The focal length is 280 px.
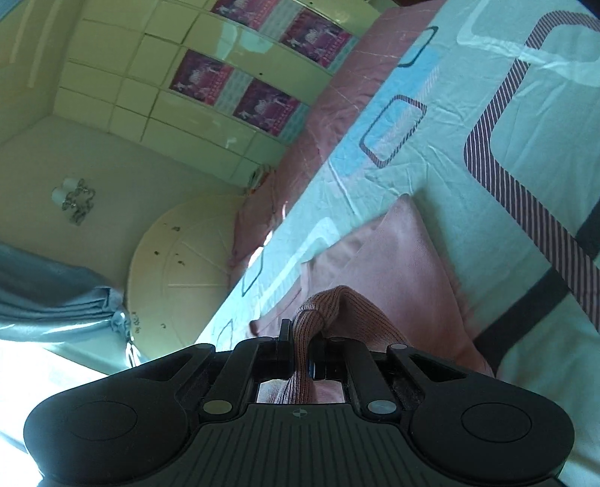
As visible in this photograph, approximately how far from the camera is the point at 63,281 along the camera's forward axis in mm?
962

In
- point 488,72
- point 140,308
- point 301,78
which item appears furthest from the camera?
point 301,78

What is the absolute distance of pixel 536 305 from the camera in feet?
0.445

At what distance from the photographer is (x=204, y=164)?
2423 millimetres

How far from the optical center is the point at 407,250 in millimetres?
249

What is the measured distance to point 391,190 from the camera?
31.2cm

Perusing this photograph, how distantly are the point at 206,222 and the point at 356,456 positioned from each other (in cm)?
206.2

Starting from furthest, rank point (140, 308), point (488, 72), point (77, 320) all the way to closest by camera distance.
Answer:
point (140, 308) > point (77, 320) > point (488, 72)

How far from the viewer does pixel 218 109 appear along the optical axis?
2.080 meters

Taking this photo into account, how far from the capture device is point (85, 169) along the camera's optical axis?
5.180 ft

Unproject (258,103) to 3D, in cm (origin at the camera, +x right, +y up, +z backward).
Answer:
(-37.2, 132.4, -210.3)

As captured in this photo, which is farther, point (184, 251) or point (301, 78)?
point (301, 78)

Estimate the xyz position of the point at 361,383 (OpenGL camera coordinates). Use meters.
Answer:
(0.016, -0.033, -0.068)

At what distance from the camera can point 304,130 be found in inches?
67.81

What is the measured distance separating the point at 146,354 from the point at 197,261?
2.328 ft

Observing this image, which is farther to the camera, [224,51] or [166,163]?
[166,163]

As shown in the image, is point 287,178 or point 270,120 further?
point 270,120

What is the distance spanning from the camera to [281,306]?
451mm

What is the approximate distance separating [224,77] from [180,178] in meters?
0.951

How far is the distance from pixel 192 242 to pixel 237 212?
611 millimetres

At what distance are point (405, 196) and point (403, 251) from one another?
0.063 m

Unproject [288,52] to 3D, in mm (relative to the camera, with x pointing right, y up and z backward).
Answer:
(-111, 1673, -1812)

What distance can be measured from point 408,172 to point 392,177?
0.026 meters
